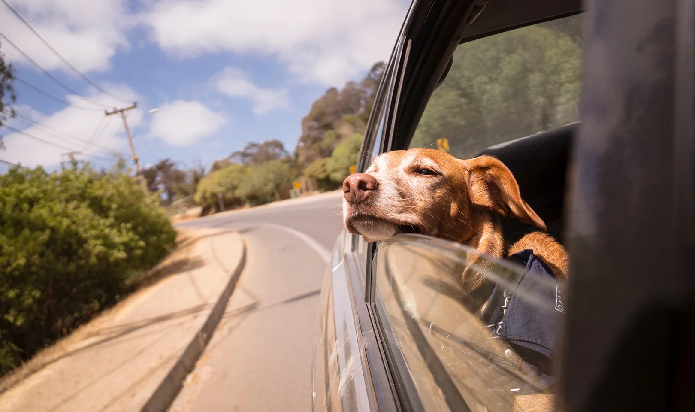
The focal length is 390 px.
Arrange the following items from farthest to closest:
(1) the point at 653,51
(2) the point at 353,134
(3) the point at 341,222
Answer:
(2) the point at 353,134 > (3) the point at 341,222 > (1) the point at 653,51

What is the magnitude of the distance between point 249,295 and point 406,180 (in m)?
6.11

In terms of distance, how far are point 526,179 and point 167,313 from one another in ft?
20.0

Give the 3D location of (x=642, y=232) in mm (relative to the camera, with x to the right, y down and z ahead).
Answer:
(282, 26, 371)

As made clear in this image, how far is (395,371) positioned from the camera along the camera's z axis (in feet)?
4.74

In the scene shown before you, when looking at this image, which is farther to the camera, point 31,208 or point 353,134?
point 353,134

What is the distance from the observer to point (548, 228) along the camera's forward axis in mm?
2584

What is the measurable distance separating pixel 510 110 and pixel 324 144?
47.1 m

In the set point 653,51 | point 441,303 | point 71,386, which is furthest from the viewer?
point 71,386

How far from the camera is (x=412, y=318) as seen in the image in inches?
61.3

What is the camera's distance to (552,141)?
9.12 feet

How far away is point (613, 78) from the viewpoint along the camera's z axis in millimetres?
398

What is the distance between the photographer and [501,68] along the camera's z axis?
9.53ft

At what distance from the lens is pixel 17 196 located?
662cm

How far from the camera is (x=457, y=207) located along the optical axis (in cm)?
185

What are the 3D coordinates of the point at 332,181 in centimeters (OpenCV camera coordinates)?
(-166, -264, 4209)

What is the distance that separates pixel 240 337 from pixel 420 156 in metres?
4.31

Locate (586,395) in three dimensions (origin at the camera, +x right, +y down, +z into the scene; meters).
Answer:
(0.25, 0.20, 0.41)

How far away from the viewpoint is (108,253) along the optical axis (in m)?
8.31

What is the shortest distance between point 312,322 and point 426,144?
3518 mm

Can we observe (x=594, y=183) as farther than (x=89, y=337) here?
No

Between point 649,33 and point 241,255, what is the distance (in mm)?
11580
